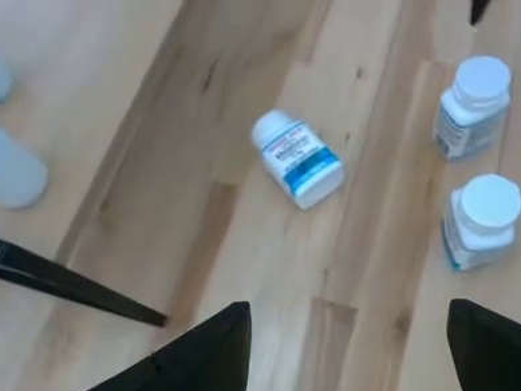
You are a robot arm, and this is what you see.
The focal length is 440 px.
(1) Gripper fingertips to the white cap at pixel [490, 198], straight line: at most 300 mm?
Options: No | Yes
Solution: Yes
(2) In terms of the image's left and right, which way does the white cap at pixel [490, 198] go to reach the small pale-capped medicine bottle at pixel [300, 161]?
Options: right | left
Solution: left
